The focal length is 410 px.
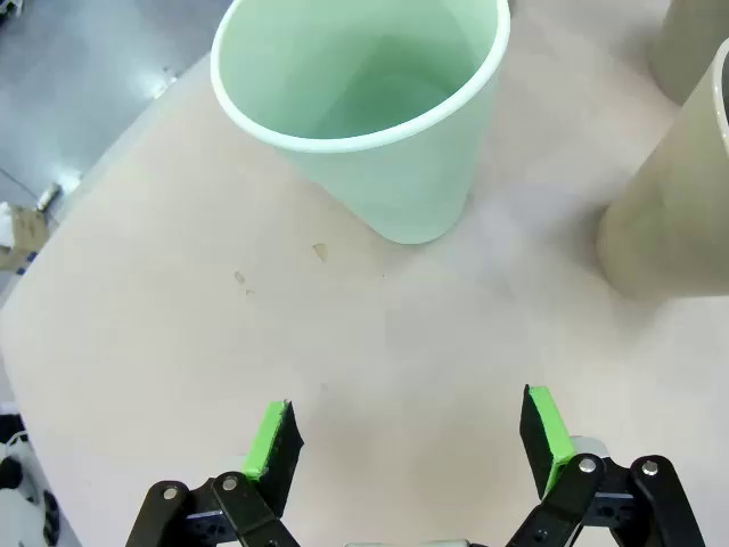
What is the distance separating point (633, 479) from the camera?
78mm

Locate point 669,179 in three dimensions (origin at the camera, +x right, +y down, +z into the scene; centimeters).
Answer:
(10.8, -3.6, 11.6)

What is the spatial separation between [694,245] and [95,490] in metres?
0.442

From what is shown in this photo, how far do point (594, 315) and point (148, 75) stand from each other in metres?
1.958

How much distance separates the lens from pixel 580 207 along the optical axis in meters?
0.230

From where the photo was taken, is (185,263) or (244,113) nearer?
(244,113)

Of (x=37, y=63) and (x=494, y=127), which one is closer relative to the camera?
(x=494, y=127)

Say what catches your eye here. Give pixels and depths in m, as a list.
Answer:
- upright mint cup (422,181): 0.127 m

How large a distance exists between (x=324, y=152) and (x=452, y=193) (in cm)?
8.2

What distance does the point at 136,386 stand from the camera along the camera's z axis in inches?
11.04

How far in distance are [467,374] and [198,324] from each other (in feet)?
0.601

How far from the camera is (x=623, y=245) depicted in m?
0.180

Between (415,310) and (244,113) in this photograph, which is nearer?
(244,113)

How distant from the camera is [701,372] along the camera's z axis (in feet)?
0.649

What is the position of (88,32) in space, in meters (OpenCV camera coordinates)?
(-1.633, -1.462, 1.729)

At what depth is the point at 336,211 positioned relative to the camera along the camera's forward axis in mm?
263

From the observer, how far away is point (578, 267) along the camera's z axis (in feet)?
0.742

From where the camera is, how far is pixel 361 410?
0.242 meters
